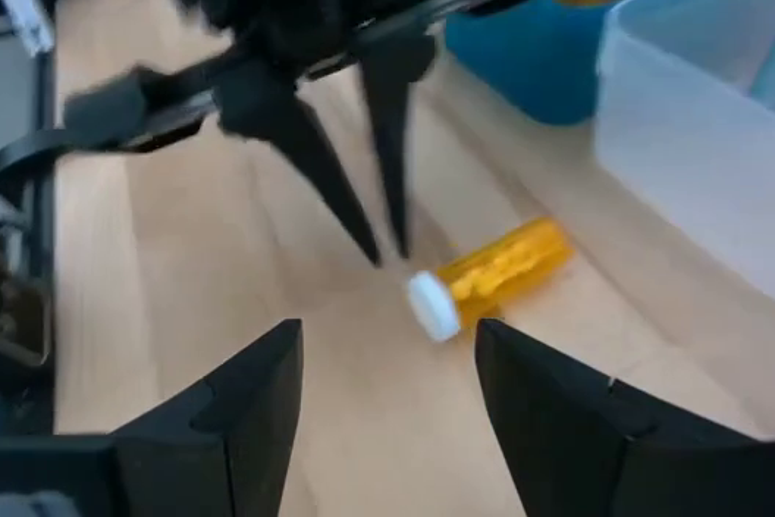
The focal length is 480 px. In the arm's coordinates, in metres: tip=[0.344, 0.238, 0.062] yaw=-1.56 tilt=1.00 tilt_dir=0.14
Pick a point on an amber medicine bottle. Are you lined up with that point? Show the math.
Amber medicine bottle: at (495, 275)
Where the gripper would land, going straight down: (414, 428)
Offset right in the image ≈ 0.037 m
Offset up in the image ≈ 0.053 m
Image right, in the arm's axes = (cos(yaw), sin(yaw)) = (cos(-1.56), sin(-1.56)) = (0.011, -1.000)
Image up, in the arm's axes = (-sin(yaw), cos(yaw)) = (1.000, 0.011)
Move = offset right × image right + offset up × image up = 0.037 × (0.011, -1.000) + 0.053 × (1.000, 0.011) = (0.053, -0.036) m
New position = tip + move = (0.344, 0.238) + (0.053, -0.036) = (0.397, 0.202) m
Length of the move = √(0.053² + (-0.036)²) = 0.064 m
Lined up (within 0.02 m)? 0.064 ≥ 0.02, so no
